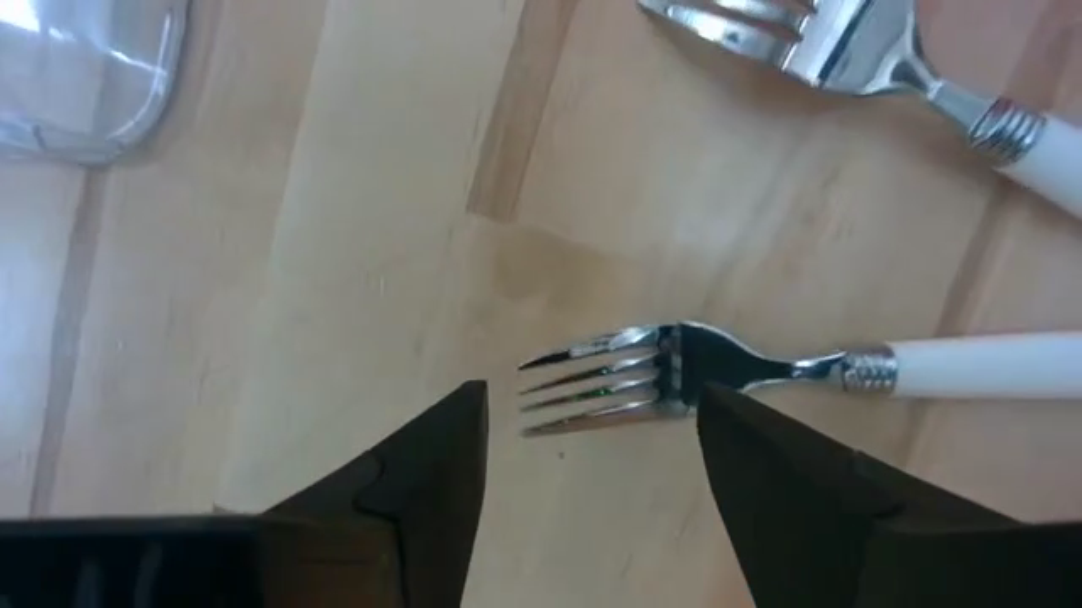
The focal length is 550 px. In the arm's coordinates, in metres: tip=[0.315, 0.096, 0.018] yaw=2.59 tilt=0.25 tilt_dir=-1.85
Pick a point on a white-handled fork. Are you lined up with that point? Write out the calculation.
White-handled fork: at (710, 367)
Spot straight below the gripper: (594, 376)
Error right in the image ~ 0.028 m
Error up in the image ~ 0.003 m
Image right, in the arm's axes = (cos(yaw), sin(yaw)) = (cos(2.59), sin(2.59)) = (-0.852, 0.524)
Image up, in the arm's axes = (-sin(yaw), cos(yaw)) = (-0.524, -0.852)
Move = error right * image right + error up * image up = 0.028 * (-0.852, 0.524) + 0.003 * (-0.524, -0.852) = (-0.025, 0.012) m
New position = tip + move = (0.315, 0.096) + (-0.025, 0.012) = (0.290, 0.108) m
Distance to move = sqrt((-0.025)**2 + 0.012**2) = 0.028 m
Lined up (within 0.02 m)? 0.028 >= 0.02, so no
